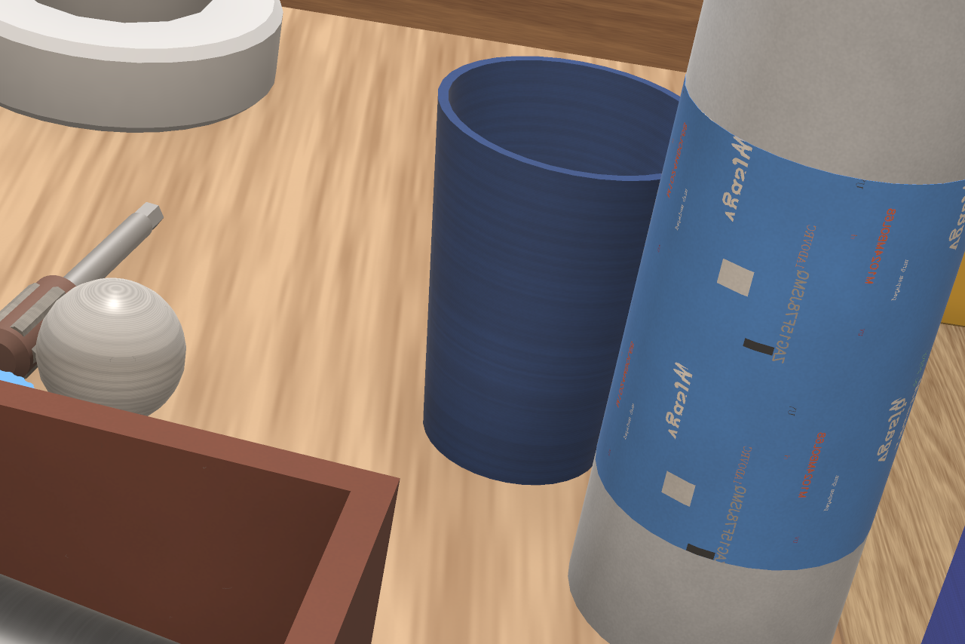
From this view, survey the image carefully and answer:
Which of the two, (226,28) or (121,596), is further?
(226,28)

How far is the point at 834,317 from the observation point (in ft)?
1.398

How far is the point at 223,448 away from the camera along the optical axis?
1.344 ft

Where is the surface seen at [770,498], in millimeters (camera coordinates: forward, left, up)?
(452, -71, -44)

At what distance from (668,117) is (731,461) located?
133 millimetres

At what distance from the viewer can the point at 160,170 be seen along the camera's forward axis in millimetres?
683

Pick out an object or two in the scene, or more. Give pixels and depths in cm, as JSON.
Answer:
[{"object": "cup", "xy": [535, 257], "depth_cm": 50.0}, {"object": "ball", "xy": [112, 346], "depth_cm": 51.3}]

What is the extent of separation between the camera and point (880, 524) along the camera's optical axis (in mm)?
1699

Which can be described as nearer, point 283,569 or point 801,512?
point 283,569

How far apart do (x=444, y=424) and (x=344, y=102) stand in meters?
0.251

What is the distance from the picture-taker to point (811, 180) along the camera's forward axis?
1.346 feet

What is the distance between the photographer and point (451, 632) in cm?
48.5

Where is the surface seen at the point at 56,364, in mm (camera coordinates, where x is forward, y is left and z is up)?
(516, 120, -12)

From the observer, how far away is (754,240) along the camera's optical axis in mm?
422

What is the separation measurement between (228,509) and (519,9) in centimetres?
103.0

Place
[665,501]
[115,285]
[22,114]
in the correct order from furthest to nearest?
[22,114]
[115,285]
[665,501]

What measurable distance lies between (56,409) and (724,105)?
166mm

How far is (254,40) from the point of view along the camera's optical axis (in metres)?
0.721
